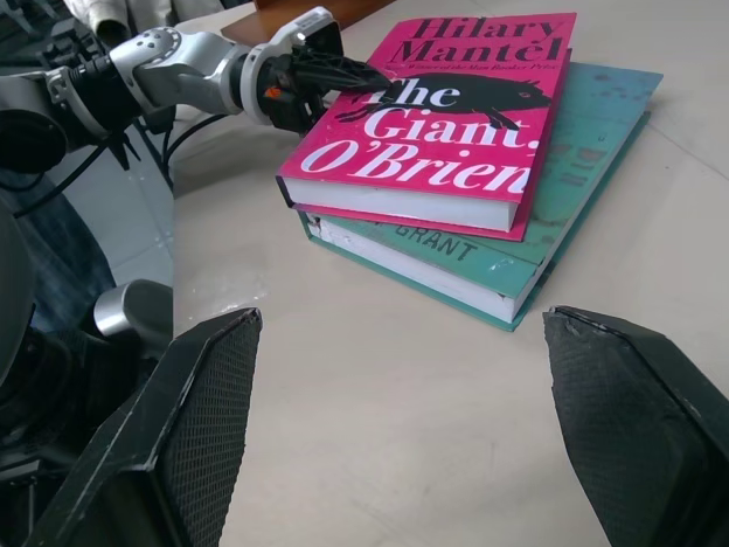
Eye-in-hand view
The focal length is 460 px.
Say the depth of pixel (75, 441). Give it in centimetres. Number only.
42.2
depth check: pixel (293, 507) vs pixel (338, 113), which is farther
pixel (338, 113)
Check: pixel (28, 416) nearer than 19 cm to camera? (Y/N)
N
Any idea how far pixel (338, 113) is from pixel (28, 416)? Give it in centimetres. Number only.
36.8
